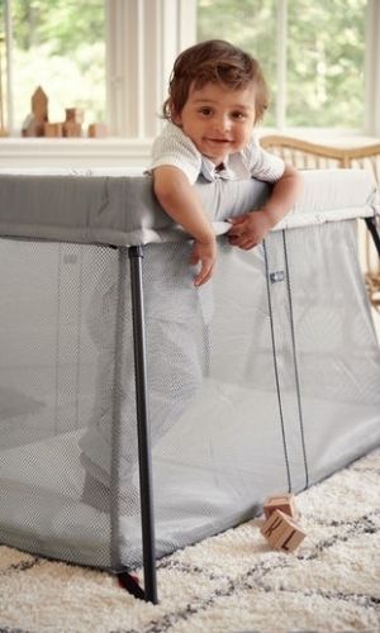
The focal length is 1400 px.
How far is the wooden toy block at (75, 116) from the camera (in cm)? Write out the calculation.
Opposite edges: (65, 115), (83, 115)
Physical size ≈ 5.5 cm
Size in the image = 83 - 65 = 18 px
Depth = focal length × physical size / size in the image = 1400 × 5.5 / 18 = 427.8 cm
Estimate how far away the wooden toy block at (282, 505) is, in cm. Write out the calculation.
Opposite edges: (263, 510), (297, 510)
Physical size ≈ 6.0 cm
Size in the image = 297 - 263 = 34 px
Depth = focal length × physical size / size in the image = 1400 × 6.0 / 34 = 247.1 cm
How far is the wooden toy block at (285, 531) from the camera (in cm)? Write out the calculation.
Opposite edges: (267, 519), (296, 548)
Physical size ≈ 7.0 cm
Size in the image = √((296 - 267)² + (548 - 519)²) = 41 px
Depth = focal length × physical size / size in the image = 1400 × 7.0 / 41 = 239.0 cm
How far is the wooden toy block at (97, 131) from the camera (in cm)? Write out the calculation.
Opposite edges: (87, 130), (107, 130)
Physical size ≈ 5.7 cm
Size in the image = 107 - 87 = 20 px
Depth = focal length × physical size / size in the image = 1400 × 5.7 / 20 = 399.0 cm
